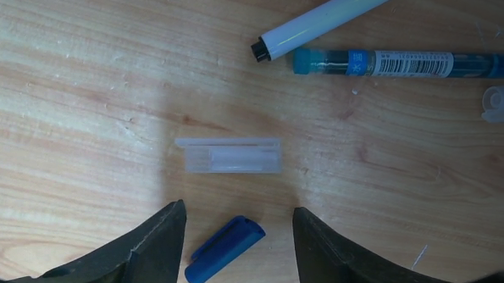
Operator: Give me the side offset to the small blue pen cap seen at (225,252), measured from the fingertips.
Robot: 5 mm to the left, more or less.
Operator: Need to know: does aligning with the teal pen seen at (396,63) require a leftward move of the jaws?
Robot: No
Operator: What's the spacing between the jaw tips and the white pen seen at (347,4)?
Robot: Close to 93 mm.
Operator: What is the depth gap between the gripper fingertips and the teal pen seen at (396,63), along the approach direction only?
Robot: Estimated 29 mm.
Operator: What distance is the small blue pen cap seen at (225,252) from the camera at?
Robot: I'd say 148 mm.
